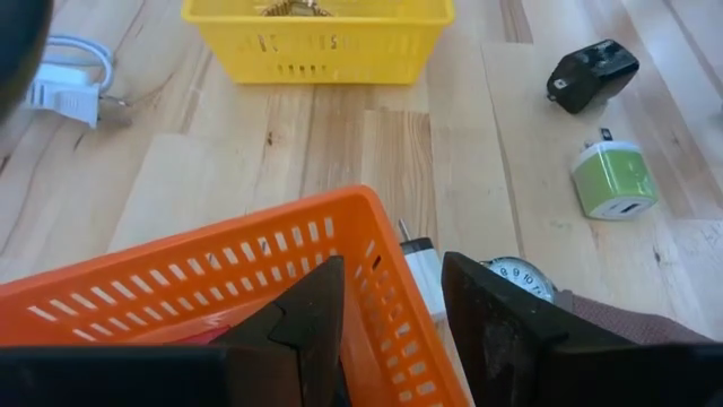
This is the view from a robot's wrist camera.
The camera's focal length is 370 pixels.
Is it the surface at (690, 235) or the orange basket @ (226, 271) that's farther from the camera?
surface at (690, 235)
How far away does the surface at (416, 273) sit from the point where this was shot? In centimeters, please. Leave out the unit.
16.0
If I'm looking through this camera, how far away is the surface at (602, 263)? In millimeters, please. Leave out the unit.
197
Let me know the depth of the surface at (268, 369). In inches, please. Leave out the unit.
1.7
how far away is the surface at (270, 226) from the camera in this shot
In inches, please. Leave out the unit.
5.7
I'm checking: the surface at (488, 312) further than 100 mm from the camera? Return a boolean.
False
